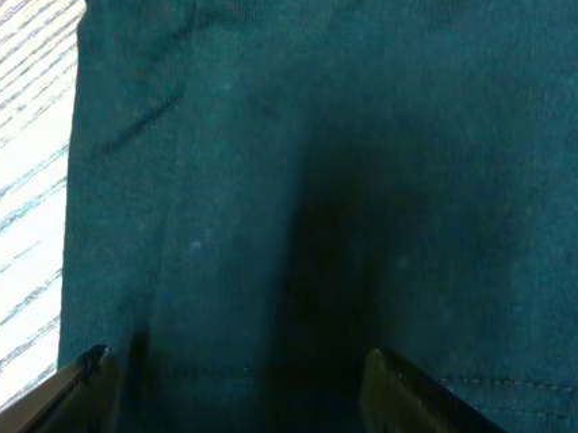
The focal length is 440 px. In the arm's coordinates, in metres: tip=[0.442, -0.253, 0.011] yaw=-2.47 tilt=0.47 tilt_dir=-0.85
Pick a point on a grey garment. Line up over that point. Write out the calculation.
Grey garment: pixel (374, 150)
Where the gripper would land: (240, 355)
Gap right in the picture ≈ 0.032 m
Gap up in the picture ≈ 0.050 m
Picture right, in the arm's axes = (cos(yaw), sin(yaw)) = (cos(-2.47), sin(-2.47)) = (-0.783, -0.622)
Picture up, in the arm's axes = (-sin(yaw), cos(yaw)) = (0.622, -0.783)
Move = gap right × picture right + gap up × picture up = 0.032 × (-0.783, -0.622) + 0.050 × (0.622, -0.783) = (0.006, -0.059) m
New position = tip + move = (0.442, -0.253) + (0.006, -0.059) = (0.448, -0.312) m
Distance to move = √(0.006² + (-0.059)²) = 0.059 m
Lined up before moving (within 0.02 m)? 0.059 ≥ 0.02, so no
